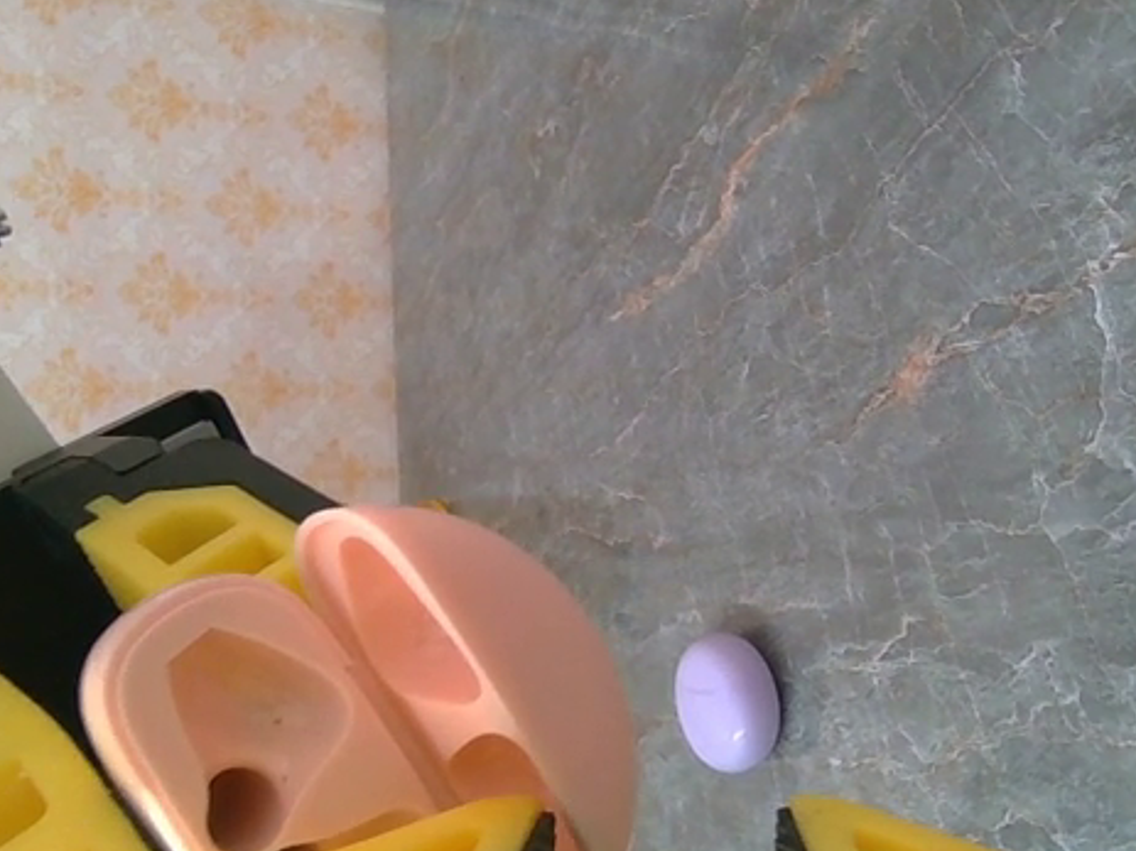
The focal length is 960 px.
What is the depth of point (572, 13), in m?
0.447
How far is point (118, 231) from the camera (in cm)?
70.4
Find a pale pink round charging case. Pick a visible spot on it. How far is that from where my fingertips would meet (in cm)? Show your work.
Where the fingertips would meet: pixel (666, 838), depth ≈ 9.3 cm
Pale pink round charging case: pixel (273, 729), depth ≈ 9.2 cm
Forward = object depth − fingertip depth = 9.2 − 9.3 = -0.1 cm
Right of the fingertips ≈ -3.8 cm
Down from the fingertips ≈ -1.1 cm
Total distance = √(forward² + right² + down²) = √((-0.1)² + (-3.8)² + (-1.1)²) = 4.0 cm
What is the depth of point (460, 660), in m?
0.093
